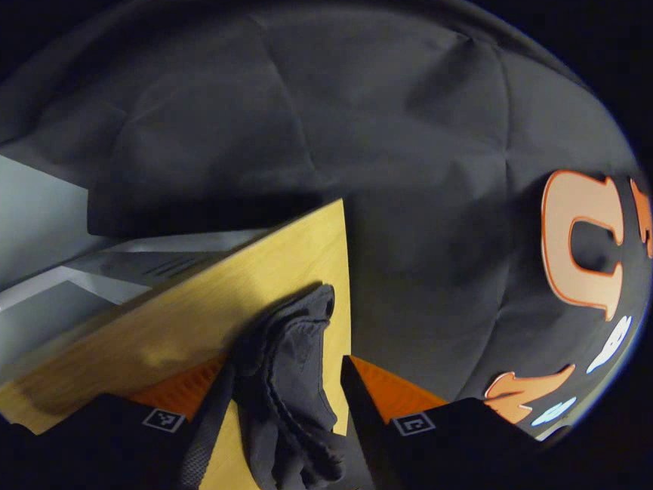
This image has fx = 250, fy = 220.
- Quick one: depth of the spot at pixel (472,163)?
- 14.1 inches.
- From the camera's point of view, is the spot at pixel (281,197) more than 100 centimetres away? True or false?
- False.
